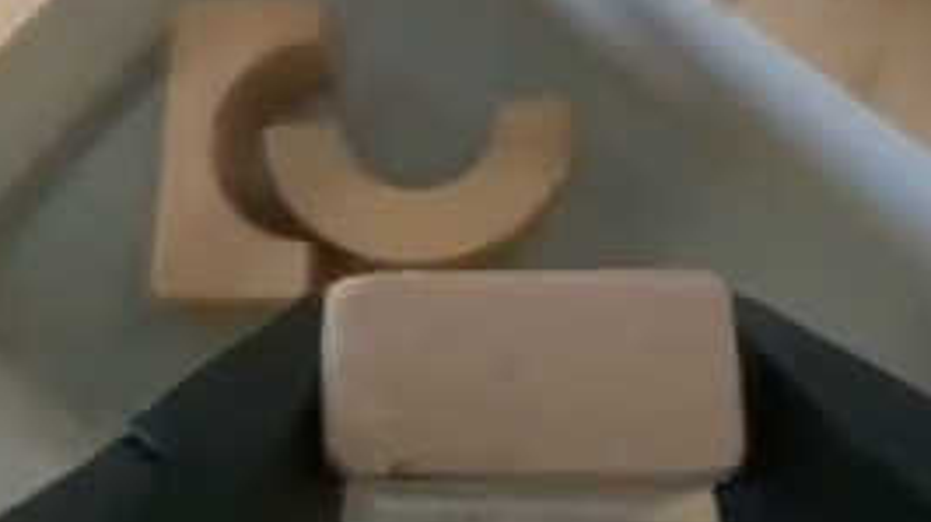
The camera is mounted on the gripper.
narrower than 30 mm, the plain wood block? (Y/N) Answer: Y.
Could you estimate how far the plain wood block is from the camera in millimeters? Answer: It's about 87 mm away.
What is the longest dimension of the plain wood block in millimeters? Answer: About 32 mm.
